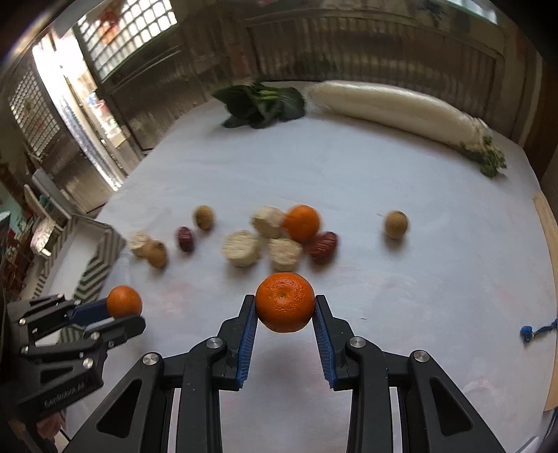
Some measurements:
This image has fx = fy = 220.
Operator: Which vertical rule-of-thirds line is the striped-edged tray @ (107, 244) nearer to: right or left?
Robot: left
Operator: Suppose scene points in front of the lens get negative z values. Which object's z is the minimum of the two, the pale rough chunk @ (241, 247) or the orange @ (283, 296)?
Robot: the pale rough chunk
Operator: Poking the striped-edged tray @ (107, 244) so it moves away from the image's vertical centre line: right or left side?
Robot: right
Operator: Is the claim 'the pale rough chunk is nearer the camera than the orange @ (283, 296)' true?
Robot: no
